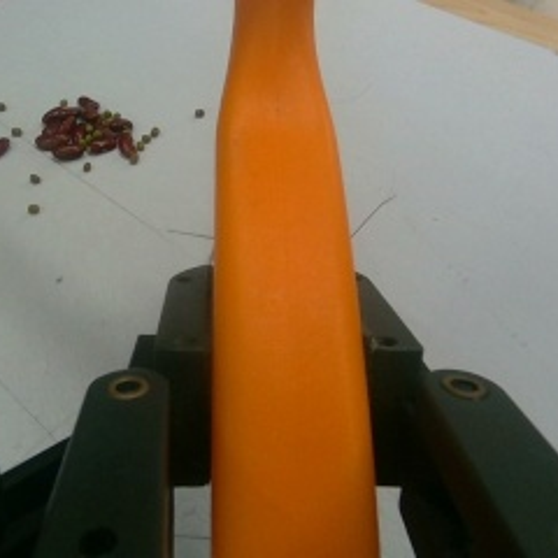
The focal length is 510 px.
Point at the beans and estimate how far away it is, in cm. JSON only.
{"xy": [82, 131], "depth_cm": 27.0}
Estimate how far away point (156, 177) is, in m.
0.26
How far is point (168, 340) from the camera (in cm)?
8.1
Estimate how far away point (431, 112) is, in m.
0.30
